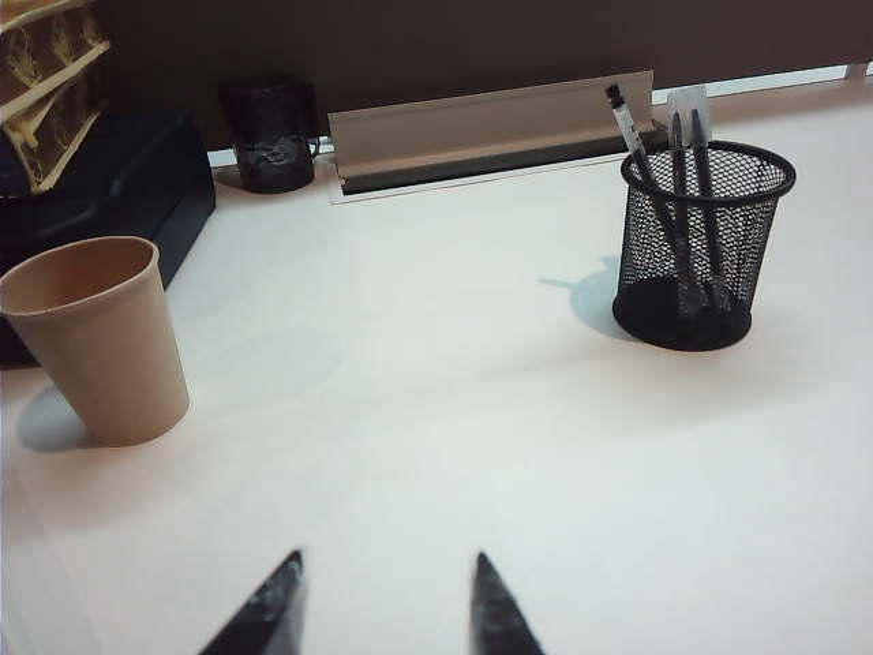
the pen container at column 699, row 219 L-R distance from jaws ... 13.7 cm right
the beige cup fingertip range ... 24.7 cm
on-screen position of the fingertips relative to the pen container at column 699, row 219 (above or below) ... below
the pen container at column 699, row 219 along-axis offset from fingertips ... 24.6 cm
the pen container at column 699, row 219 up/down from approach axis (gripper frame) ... 2.7 cm down
